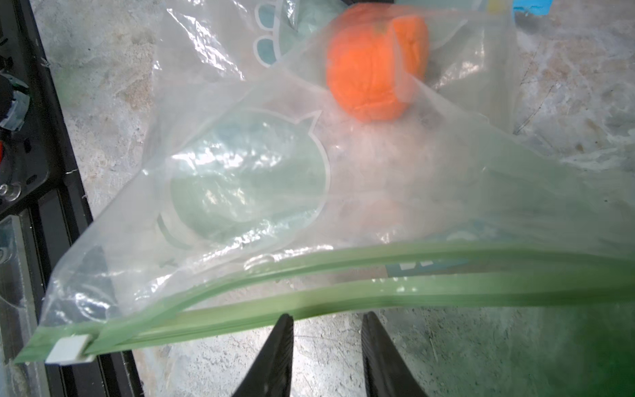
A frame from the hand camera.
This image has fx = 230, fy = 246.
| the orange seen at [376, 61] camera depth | 5.0in. |
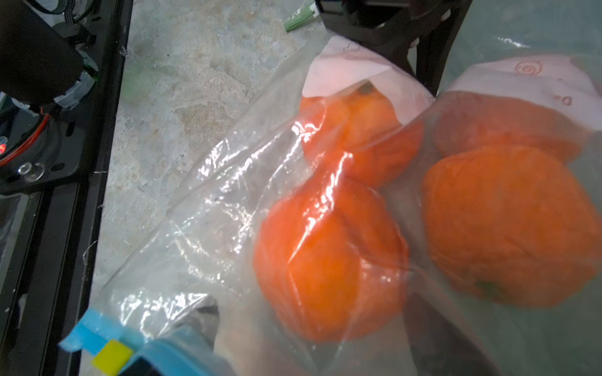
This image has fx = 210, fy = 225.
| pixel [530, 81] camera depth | 4.0in. |
